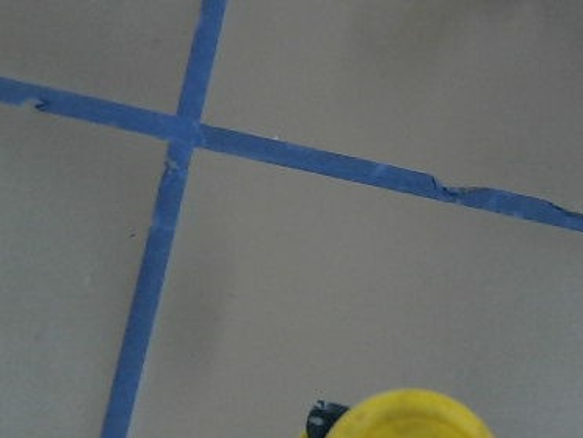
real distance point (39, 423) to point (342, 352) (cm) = 12.1
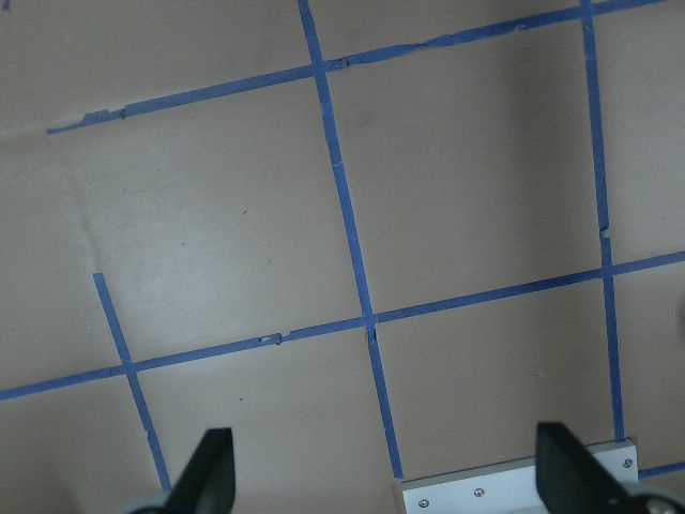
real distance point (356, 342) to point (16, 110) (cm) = 37.9
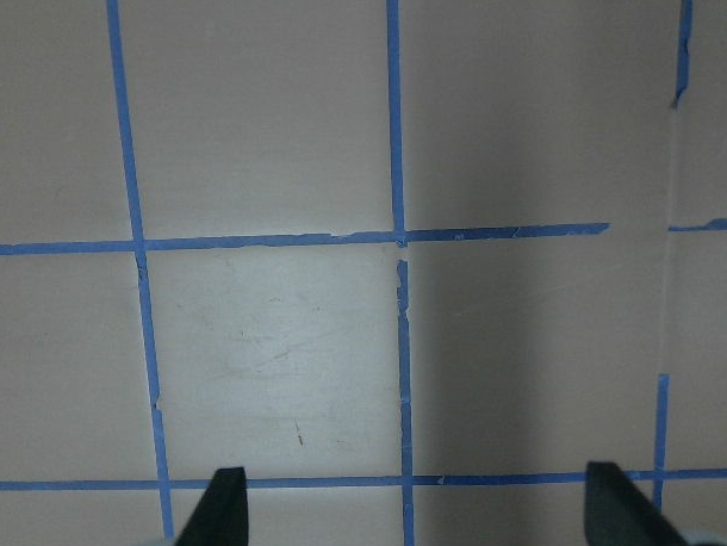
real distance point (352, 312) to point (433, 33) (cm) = 25.4
